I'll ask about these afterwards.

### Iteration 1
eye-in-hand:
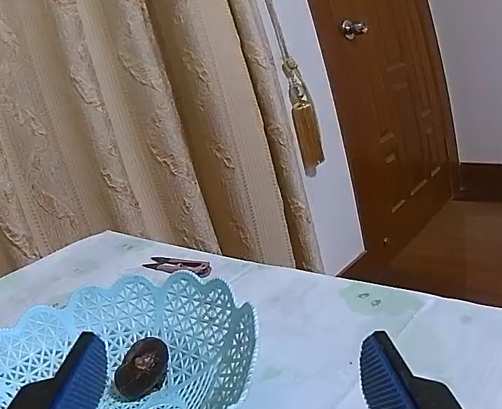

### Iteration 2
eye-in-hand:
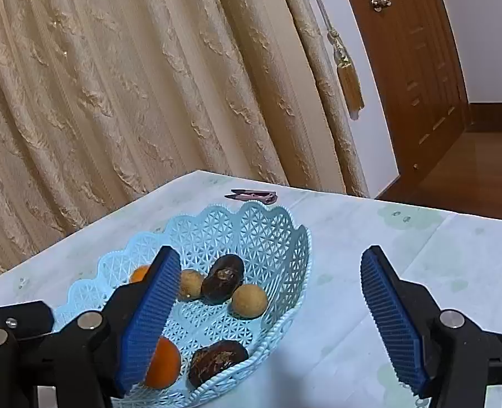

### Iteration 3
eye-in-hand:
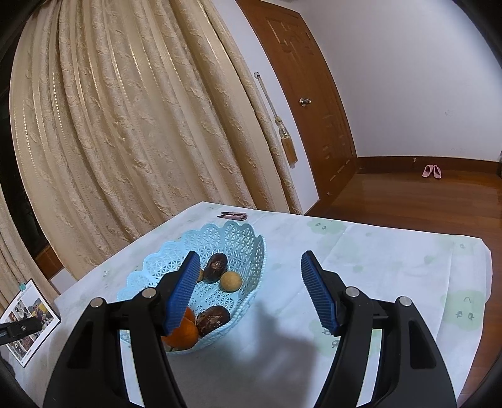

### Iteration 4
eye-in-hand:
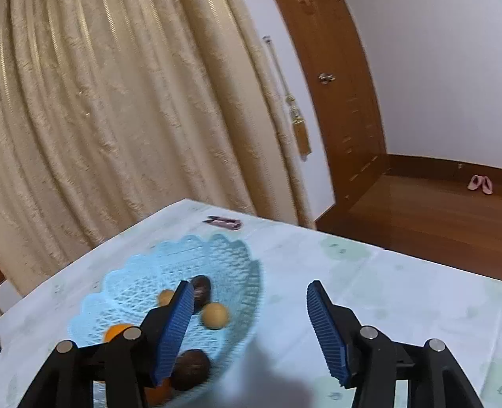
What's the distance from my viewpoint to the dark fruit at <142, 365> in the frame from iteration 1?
25.1 centimetres
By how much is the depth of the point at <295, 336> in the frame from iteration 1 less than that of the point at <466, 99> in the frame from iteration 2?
164.2 centimetres
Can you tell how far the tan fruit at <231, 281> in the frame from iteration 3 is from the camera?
21.3 centimetres
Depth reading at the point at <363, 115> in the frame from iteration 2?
133.2 centimetres
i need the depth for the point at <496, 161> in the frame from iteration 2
155.1 centimetres
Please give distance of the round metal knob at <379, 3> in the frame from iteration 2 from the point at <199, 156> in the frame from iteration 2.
114.3 centimetres
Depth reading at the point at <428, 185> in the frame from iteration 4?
169.2 centimetres
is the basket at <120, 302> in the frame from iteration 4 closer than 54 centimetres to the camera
yes
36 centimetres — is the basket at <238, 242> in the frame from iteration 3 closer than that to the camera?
yes
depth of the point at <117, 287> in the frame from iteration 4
24.8 centimetres
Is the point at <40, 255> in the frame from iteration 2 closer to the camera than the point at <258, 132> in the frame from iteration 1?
yes
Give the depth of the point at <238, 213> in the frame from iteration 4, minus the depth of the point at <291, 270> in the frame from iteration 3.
20.3 centimetres
